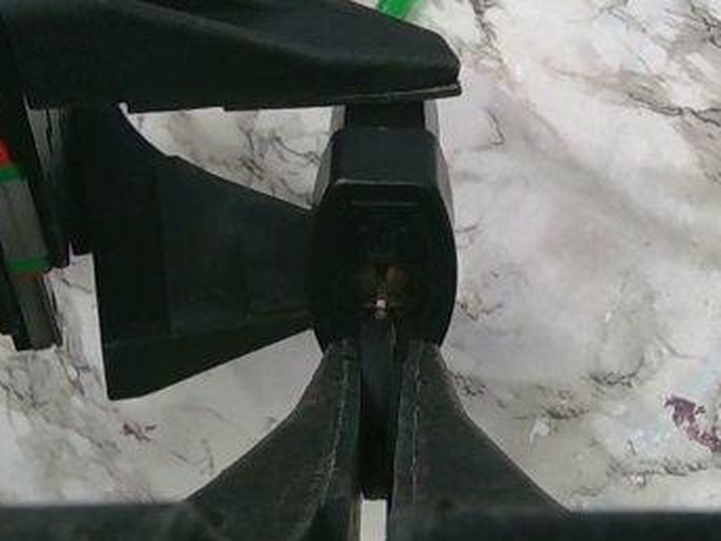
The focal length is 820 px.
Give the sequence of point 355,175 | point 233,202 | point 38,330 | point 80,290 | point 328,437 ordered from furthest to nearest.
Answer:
point 80,290
point 233,202
point 38,330
point 355,175
point 328,437

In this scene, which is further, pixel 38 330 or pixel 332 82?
pixel 38 330

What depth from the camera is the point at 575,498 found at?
262mm

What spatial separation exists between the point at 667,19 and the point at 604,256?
0.099 meters

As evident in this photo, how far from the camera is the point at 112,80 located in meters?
0.145

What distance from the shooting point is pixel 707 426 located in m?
0.256

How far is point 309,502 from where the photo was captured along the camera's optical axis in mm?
82

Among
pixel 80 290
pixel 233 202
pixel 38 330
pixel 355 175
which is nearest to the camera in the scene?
pixel 355 175

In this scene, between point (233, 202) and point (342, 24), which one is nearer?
point (342, 24)

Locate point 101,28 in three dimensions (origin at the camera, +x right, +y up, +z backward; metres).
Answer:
(-0.042, 0.040, -0.138)

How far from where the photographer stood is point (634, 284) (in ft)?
0.912

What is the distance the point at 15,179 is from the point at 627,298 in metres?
0.200

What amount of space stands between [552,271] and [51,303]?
0.561 feet

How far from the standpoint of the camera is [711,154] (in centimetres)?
28.3

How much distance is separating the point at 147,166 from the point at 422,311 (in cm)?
9.9

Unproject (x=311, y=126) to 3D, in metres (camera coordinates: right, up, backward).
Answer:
(-0.020, 0.059, -0.341)

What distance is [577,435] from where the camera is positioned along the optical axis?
268mm

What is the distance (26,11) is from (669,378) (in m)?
0.217

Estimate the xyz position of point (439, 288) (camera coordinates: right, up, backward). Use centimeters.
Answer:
(1.6, -0.3, -16.2)

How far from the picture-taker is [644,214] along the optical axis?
284mm

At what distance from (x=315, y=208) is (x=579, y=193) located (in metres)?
0.169

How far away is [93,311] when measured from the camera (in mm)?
346

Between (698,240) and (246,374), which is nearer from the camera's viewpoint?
(698,240)
